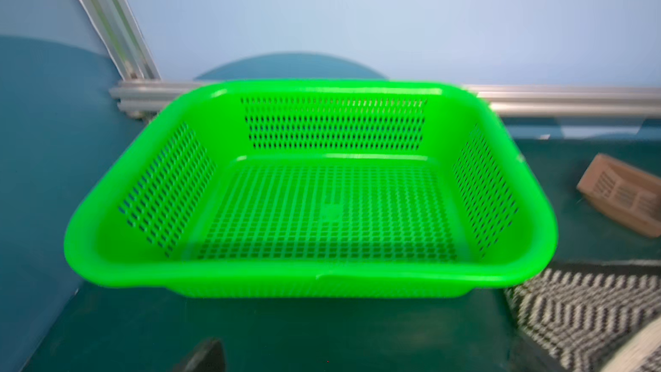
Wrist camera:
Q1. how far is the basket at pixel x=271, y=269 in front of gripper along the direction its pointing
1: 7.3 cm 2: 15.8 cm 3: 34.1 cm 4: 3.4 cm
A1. 1

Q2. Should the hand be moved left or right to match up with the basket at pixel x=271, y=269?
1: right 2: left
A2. 2

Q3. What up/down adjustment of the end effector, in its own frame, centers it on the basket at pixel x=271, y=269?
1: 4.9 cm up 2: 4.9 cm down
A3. 2

